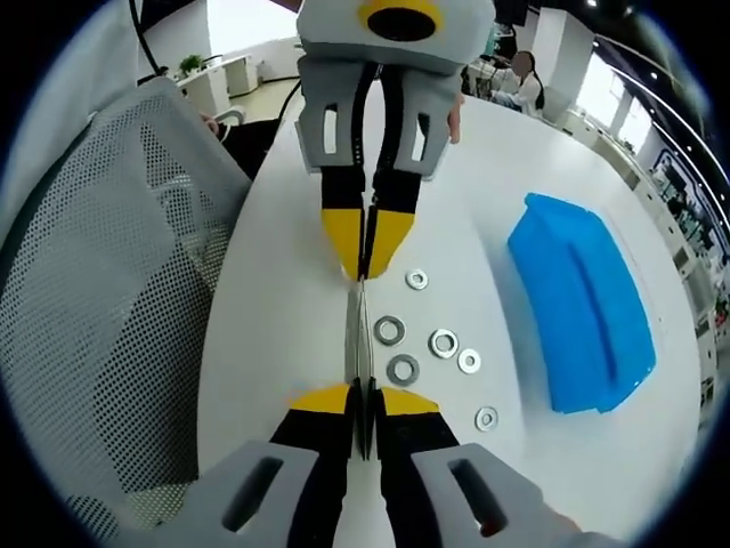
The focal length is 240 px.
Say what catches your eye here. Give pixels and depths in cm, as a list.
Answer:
- tweezers (355, 331): 14.2 cm

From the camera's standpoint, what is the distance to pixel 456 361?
0.445 ft

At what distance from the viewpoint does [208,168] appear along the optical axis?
168 mm

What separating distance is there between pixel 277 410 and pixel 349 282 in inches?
3.63

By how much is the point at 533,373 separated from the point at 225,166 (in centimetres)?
31.2

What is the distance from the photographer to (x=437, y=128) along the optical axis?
0.327 feet

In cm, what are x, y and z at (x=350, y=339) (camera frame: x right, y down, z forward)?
(-1.0, 3.5, 13.9)

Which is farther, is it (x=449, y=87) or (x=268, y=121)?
(x=268, y=121)

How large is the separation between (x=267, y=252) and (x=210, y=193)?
9.3 centimetres

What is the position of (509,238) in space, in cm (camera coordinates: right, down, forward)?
(12.6, -3.7, 18.6)

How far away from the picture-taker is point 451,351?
0.451 ft

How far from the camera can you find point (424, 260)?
6.79 inches

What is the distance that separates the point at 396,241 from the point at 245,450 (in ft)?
0.387

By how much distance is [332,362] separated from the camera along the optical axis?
131 mm

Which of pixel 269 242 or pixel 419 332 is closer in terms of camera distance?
pixel 419 332

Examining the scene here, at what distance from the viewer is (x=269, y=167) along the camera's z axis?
0.226 metres

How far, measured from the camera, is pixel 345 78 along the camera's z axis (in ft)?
0.273

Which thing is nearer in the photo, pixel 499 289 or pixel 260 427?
pixel 260 427
